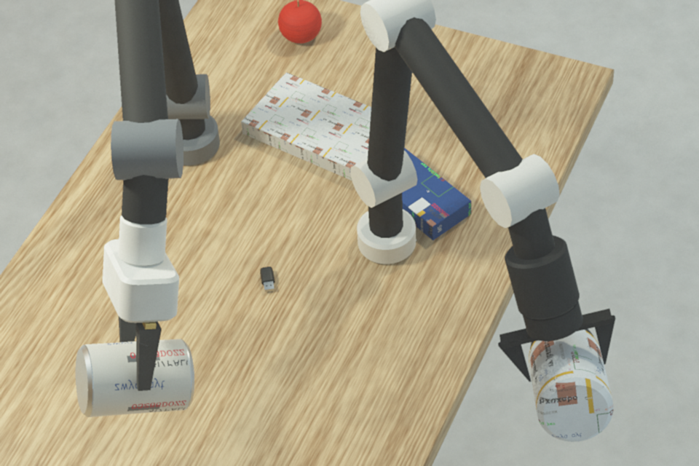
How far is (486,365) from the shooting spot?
3.23 metres

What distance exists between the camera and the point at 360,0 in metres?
3.91

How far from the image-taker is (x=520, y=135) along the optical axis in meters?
2.33

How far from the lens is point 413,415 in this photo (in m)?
2.04

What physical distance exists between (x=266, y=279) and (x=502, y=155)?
475mm

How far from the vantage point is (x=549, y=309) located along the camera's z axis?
1835 millimetres

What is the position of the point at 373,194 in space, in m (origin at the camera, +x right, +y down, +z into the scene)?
(0.029, -0.045, 2.095)

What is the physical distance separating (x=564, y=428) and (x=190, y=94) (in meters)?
0.69

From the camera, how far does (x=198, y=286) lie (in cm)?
218.7

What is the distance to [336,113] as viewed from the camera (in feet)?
7.68

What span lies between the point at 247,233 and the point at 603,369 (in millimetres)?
554

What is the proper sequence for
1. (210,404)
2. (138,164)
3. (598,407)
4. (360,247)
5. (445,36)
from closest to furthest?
(138,164) → (598,407) → (210,404) → (360,247) → (445,36)

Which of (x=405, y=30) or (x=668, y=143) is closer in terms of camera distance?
(x=405, y=30)

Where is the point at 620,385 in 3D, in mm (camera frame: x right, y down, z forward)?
(490, 276, 3187)

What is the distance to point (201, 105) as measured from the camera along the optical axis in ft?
7.39

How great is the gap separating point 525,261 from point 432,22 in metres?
0.27

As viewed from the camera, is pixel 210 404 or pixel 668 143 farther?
pixel 668 143
